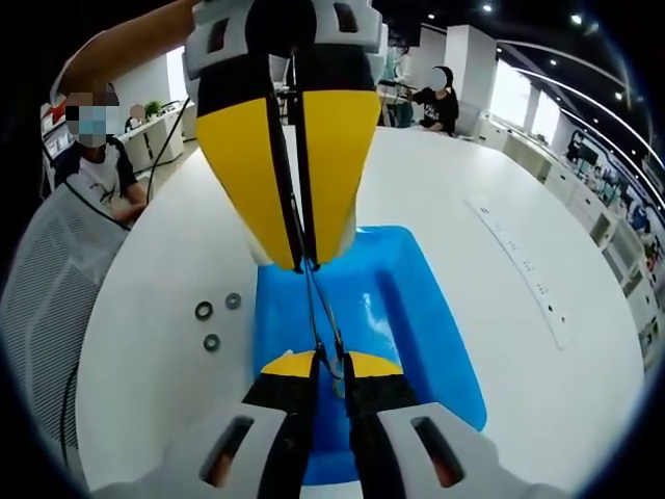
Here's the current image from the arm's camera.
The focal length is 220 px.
Distance of the spot at (150,271) from the lens, in m?
Answer:
0.193 m
Work out how far the spot at (439,301) is from the camera's viewpoint. I need it in m.
Answer:
0.131 m
Tell me how far it is between the spot at (320,423) and the spot at (317,190). I need it in m.
Answer:
0.144 m
What distance separates the spot at (184,123) from the camera, in m?
Answer:
2.622 m
